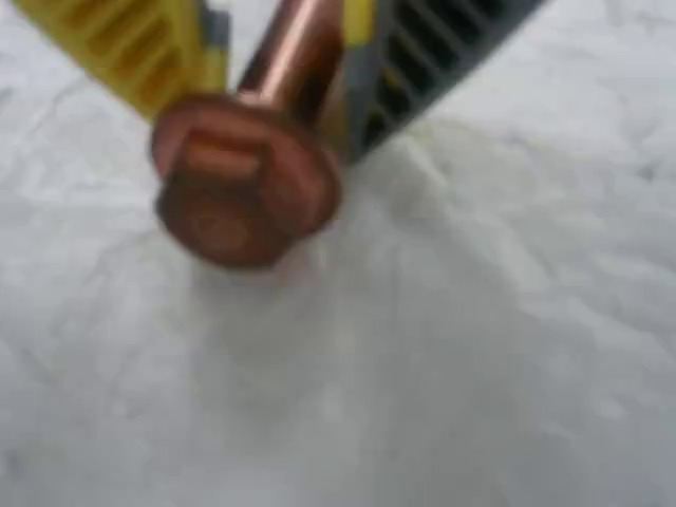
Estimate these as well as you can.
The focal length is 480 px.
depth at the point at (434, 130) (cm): 11.8
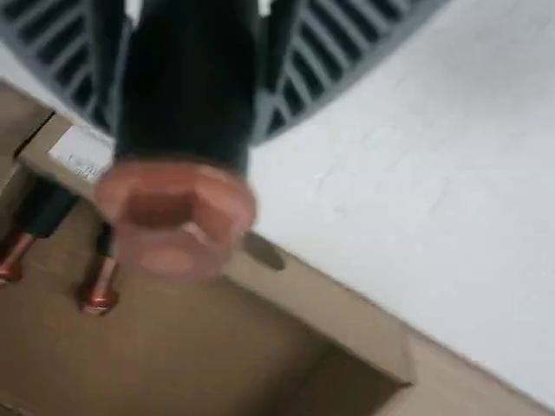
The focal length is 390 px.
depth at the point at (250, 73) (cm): 5.7
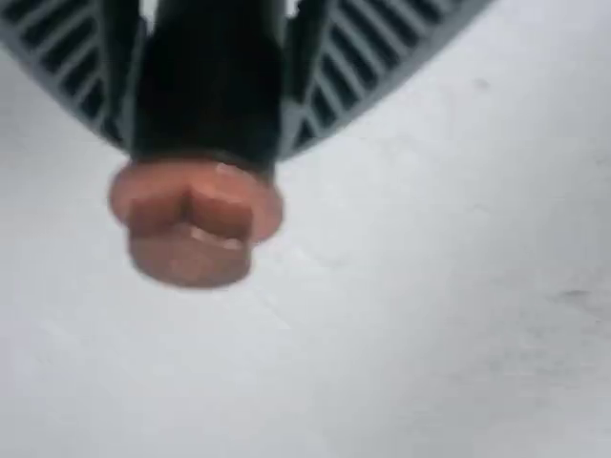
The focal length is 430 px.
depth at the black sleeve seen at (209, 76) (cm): 10.3
